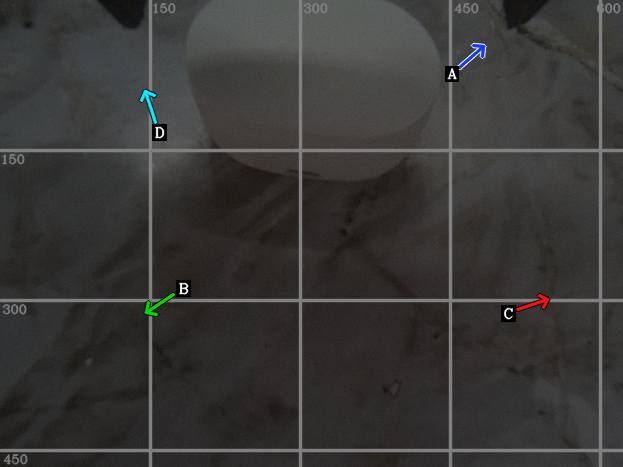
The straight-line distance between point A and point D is 10 centimetres.
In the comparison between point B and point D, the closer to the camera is point B.
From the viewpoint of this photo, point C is 11 centimetres away.
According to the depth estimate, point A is 14 centimetres from the camera.
